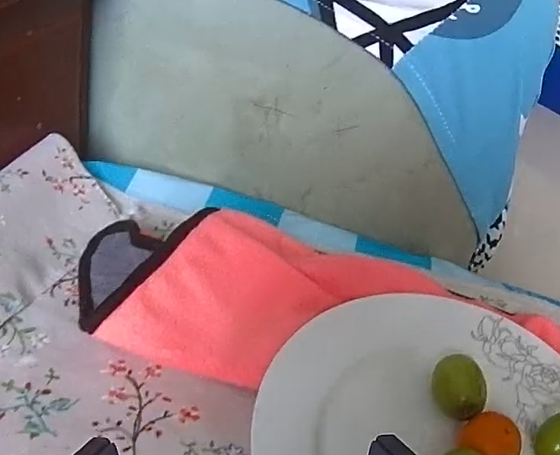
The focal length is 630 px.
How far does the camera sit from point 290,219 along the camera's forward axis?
0.449 metres

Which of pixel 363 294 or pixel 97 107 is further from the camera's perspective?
pixel 97 107

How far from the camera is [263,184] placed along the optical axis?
46.3cm

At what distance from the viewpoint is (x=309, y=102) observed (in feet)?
1.370

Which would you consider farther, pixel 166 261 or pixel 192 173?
pixel 192 173

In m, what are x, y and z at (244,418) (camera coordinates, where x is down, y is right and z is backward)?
(0.092, -0.017, -0.293)

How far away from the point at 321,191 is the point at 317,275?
111 mm

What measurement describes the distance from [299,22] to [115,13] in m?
0.139

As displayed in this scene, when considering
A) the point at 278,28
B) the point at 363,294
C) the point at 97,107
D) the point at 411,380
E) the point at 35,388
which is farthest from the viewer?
the point at 97,107

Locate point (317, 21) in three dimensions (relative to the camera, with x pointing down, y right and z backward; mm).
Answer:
(-132, 25, -387)

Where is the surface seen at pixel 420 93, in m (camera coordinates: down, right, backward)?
(-0.085, 0.088, -0.384)

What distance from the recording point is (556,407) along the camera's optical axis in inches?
12.25

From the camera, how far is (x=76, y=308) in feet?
1.107

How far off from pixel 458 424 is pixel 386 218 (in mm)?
178

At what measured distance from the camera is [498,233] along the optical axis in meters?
0.547

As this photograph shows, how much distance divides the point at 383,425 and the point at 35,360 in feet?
0.584

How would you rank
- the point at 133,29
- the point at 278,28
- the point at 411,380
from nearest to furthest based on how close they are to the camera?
1. the point at 411,380
2. the point at 278,28
3. the point at 133,29

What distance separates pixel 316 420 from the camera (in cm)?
27.9

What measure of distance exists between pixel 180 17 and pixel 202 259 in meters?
0.186

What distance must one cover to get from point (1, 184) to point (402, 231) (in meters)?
0.271

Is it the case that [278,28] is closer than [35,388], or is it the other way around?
[35,388]

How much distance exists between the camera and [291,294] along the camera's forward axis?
0.334 m

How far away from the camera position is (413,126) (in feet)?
1.312
